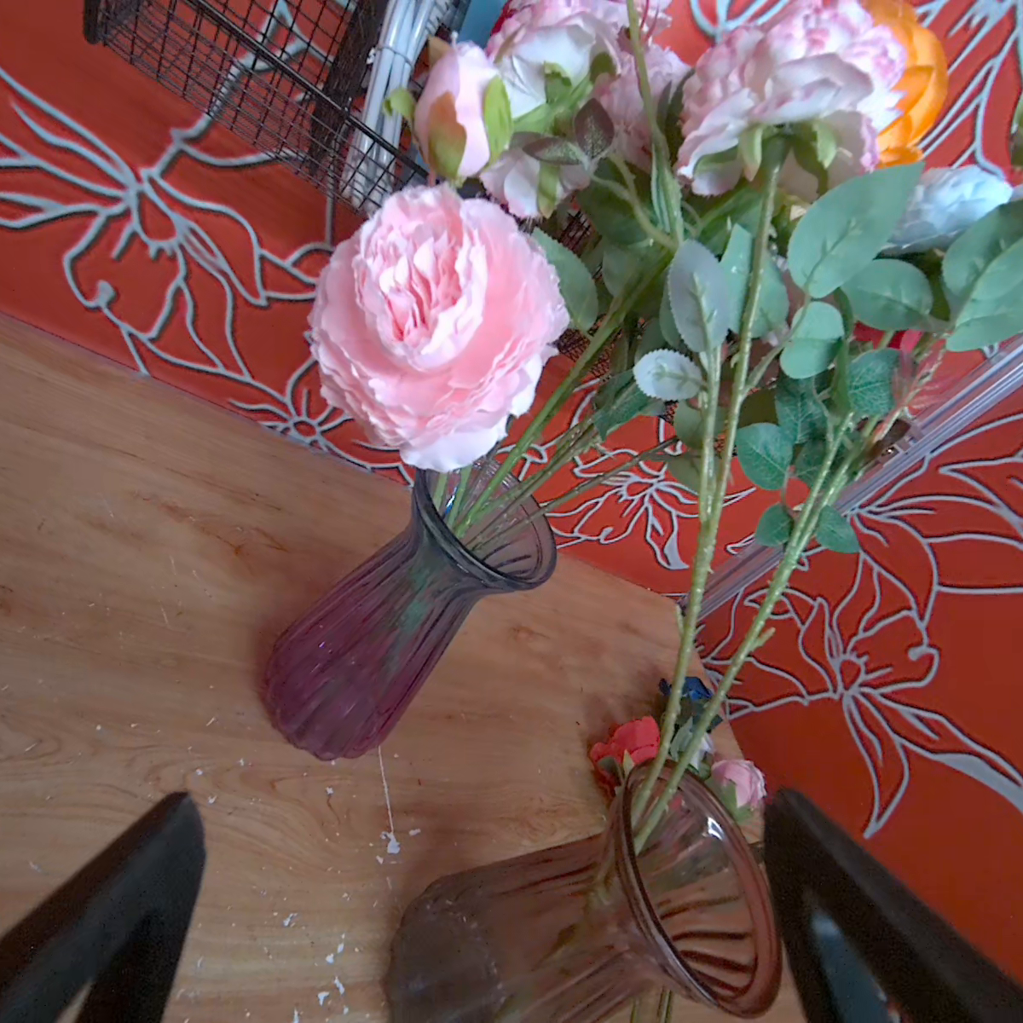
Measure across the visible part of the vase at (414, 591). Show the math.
Actual span ≈ 20.5 cm
Endpoints: (276, 728), (490, 517)
Apparent span = √((490 − 276)² + (728 − 517)²) = 301 px
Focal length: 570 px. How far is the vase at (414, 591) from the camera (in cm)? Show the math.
Depth = focal length × actual span ÷ apparent span = 570 × 20.5 ÷ 301 = 38.8 cm
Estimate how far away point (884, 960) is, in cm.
6.7
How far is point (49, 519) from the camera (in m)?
0.40
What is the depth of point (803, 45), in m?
0.19
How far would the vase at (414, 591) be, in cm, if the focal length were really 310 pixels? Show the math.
Depth = focal length × actual span ÷ apparent span = 310 × 20.5 ÷ 301 = 21.1 cm
